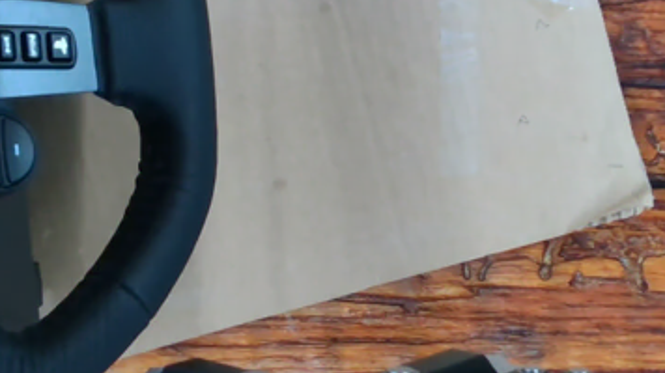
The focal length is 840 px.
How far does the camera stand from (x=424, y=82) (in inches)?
17.26

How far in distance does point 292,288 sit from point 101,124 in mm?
132

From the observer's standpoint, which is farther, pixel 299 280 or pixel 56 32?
pixel 299 280

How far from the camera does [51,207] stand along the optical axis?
1.446 ft

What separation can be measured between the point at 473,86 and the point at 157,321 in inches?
8.09

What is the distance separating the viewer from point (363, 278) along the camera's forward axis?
17.55 inches

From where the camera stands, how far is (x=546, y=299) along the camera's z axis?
0.45 metres

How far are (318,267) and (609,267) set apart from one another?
0.510 feet

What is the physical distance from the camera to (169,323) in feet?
1.46

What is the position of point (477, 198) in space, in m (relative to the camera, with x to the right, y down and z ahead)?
(0.076, 0.006, 0.444)

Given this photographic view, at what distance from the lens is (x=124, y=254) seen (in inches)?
12.92

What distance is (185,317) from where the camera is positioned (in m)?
0.45

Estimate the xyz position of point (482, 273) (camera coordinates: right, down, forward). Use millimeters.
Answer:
(80, 46, 452)

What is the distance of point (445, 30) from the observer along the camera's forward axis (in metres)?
0.44

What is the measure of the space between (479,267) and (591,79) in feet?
0.38

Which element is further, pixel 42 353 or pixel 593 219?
pixel 593 219

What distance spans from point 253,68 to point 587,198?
0.19 m

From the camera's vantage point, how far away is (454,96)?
0.44 meters

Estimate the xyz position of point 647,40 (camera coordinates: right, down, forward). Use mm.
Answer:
(167, -78, 445)

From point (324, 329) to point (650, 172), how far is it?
193 mm
